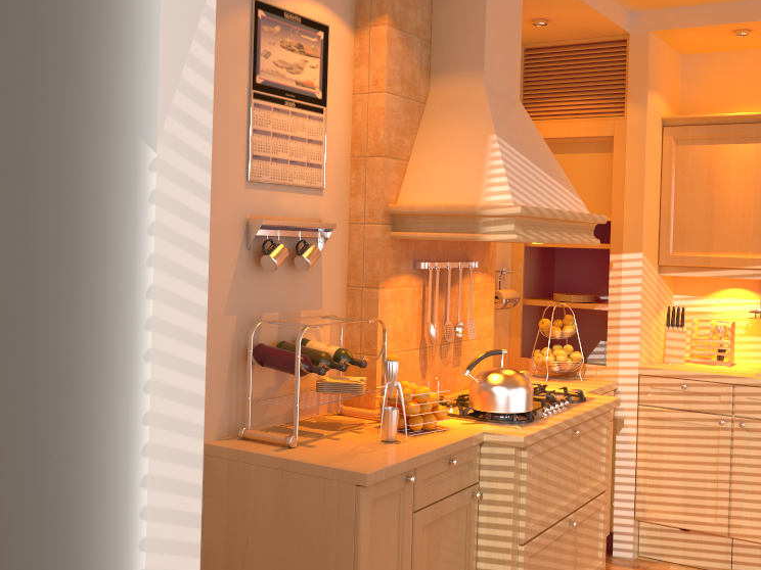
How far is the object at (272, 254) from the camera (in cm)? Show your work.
Edges: (272, 238), (272, 271)
Actual size ≈ 11.1 cm
Size in the image = 271 - 238 = 33 px
Focal length ≈ 910 px
Distance = focal length × actual size / size in the image = 910 × 11.1 / 33 = 306.1 cm
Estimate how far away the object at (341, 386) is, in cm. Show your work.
Edges: (315, 386), (365, 386)
Actual size ≈ 17.7 cm
Size in the image = 365 - 315 = 50 px
Distance = focal length × actual size / size in the image = 910 × 17.7 / 50 = 322.1 cm
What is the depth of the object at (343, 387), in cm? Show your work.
Edges: (315, 387), (365, 387)
Actual size ≈ 17.5 cm
Size in the image = 365 - 315 = 50 px
Distance = focal length × actual size / size in the image = 910 × 17.5 / 50 = 318.5 cm
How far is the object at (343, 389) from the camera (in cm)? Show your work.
Edges: (316, 388), (364, 389)
Actual size ≈ 17.0 cm
Size in the image = √((364 - 316)² + (389 - 388)²) = 48 px
Distance = focal length × actual size / size in the image = 910 × 17.0 / 48 = 322.3 cm
